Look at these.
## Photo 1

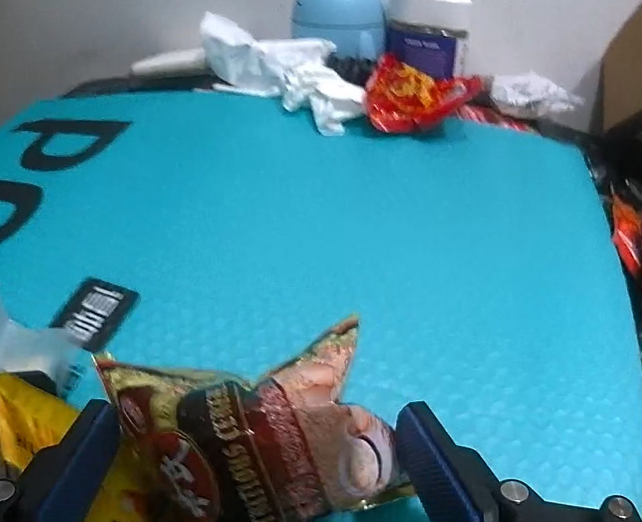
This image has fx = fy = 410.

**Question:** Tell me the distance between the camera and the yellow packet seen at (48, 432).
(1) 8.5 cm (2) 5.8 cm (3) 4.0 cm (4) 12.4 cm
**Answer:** (1)

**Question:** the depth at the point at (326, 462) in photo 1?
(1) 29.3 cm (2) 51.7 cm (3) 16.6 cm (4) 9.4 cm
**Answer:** (4)

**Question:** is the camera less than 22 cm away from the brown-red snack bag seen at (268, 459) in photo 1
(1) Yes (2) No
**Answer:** (1)

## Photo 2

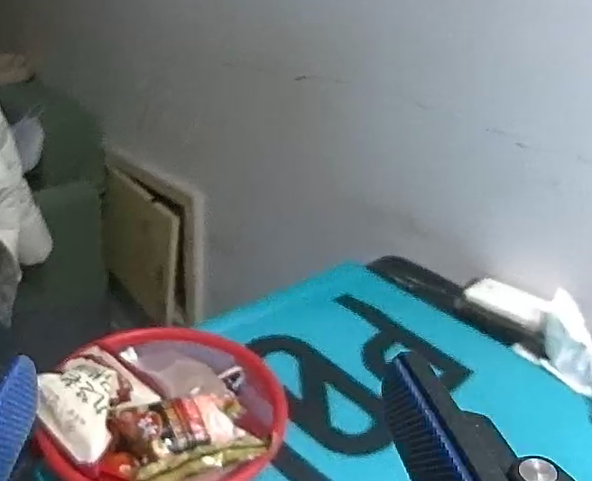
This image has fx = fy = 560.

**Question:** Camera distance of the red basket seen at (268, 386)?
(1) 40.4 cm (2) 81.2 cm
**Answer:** (1)

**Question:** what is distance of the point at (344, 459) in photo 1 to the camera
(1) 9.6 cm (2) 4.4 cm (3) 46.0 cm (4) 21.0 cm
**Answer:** (1)

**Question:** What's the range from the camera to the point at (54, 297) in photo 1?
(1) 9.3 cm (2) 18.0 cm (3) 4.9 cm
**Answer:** (2)

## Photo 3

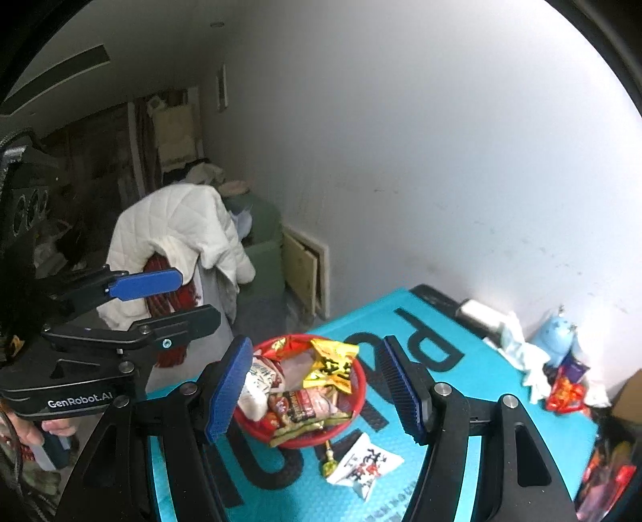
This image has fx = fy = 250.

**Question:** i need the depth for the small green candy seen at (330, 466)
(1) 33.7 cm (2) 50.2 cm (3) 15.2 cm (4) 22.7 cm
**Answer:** (4)

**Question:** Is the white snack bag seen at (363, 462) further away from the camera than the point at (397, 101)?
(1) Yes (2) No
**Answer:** (2)

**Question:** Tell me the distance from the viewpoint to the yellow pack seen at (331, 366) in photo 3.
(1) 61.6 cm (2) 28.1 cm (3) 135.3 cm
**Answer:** (2)

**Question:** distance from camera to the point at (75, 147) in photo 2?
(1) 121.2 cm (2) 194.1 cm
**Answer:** (1)

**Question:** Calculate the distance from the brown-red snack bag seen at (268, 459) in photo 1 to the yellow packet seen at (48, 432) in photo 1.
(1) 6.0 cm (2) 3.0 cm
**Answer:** (1)

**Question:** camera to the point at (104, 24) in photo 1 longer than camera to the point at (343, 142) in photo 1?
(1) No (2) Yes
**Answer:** (2)

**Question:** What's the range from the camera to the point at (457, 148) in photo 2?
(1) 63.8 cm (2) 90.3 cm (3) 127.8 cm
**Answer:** (1)

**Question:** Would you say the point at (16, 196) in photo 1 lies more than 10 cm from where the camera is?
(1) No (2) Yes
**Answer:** (2)

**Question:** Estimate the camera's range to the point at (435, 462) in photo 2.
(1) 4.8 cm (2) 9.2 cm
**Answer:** (2)

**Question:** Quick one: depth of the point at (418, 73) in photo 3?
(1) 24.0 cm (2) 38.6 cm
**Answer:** (2)

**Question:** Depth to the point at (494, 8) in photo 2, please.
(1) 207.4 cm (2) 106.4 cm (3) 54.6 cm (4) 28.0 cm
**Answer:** (3)

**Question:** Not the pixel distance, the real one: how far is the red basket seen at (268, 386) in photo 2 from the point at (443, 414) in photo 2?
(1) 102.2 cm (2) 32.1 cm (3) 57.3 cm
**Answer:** (2)

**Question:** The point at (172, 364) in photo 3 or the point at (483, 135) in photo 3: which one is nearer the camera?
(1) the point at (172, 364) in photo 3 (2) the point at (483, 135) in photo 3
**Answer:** (2)

